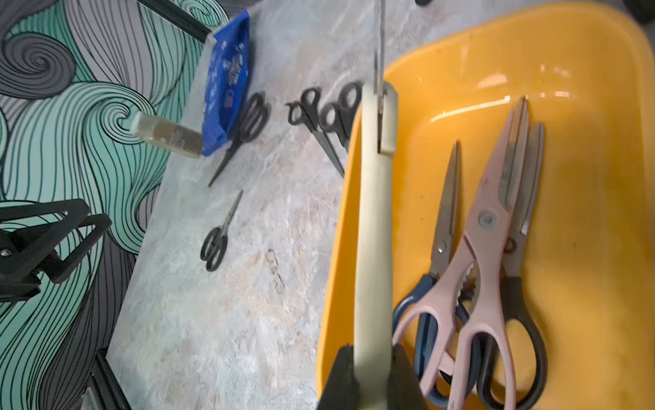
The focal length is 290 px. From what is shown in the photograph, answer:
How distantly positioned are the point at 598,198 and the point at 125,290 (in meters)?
0.837

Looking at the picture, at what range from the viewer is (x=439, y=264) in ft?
0.614

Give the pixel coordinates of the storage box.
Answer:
(603,144)

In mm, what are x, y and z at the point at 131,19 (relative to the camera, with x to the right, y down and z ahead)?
(-429, -386, 692)

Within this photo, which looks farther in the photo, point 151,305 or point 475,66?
point 151,305

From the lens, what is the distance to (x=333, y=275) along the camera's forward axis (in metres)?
0.190

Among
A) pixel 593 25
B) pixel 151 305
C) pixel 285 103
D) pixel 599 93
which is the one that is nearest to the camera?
pixel 593 25

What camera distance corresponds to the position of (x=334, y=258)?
0.631ft

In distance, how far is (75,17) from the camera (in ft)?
2.092

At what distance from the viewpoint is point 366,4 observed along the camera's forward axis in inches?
13.23

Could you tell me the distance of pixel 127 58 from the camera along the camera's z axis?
2.272 ft

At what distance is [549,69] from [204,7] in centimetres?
76.3

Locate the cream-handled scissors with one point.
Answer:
(372, 232)

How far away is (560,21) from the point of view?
0.131 m

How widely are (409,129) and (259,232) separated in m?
0.238

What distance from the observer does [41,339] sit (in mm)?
631

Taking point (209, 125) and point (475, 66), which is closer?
point (475, 66)

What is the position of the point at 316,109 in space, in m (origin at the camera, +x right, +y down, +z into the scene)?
(-0.011, -0.110, 0.355)

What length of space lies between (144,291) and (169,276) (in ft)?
0.332
